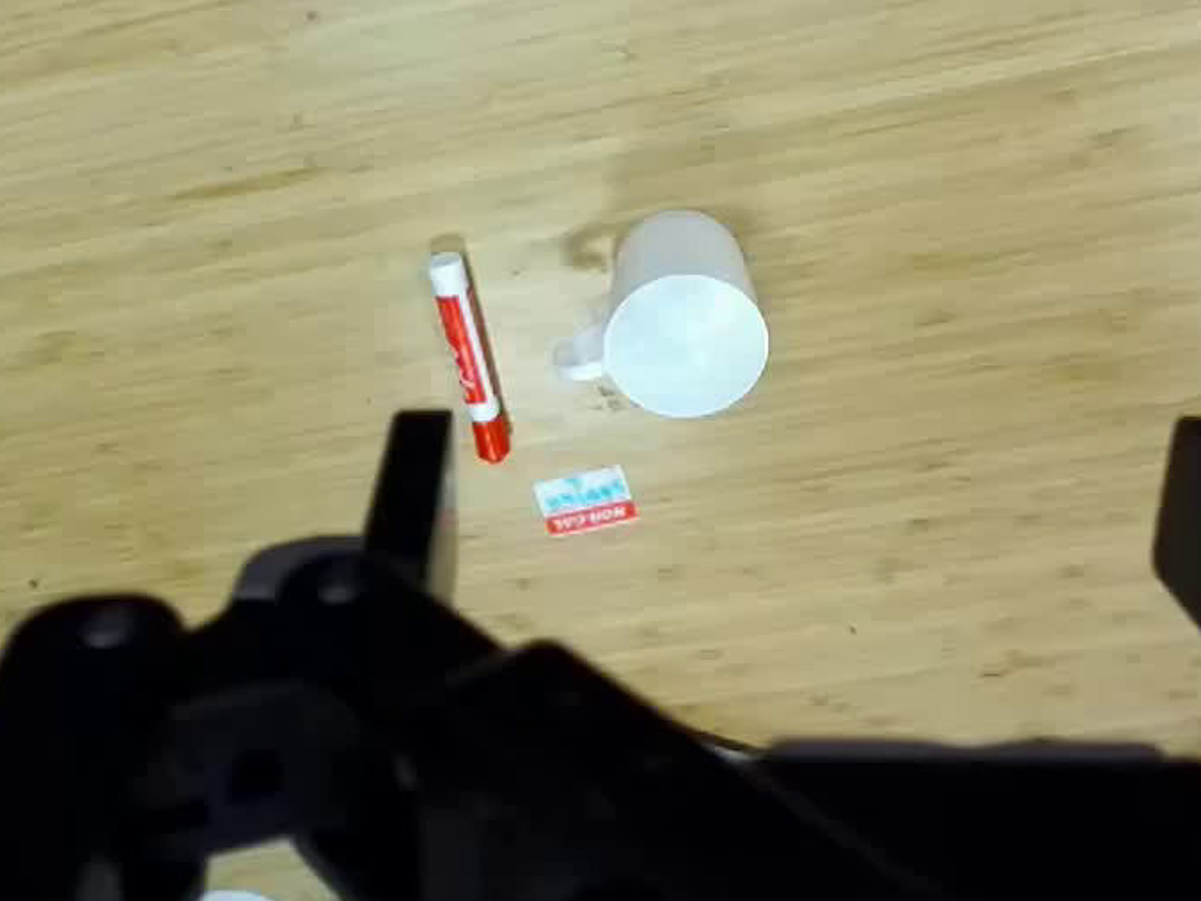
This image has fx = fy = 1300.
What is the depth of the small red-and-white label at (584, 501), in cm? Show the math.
Physical span ≈ 5.2 cm
Edges: (540, 511), (631, 492)
Span in the image = √((631 − 540)² + (511 − 492)²) = 93 px
Distance = focal length × physical span / span in the image = 1300 × 5.2 / 93 = 72.7 cm
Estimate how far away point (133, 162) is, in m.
0.64
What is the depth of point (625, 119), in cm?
61.4
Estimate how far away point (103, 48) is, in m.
0.61
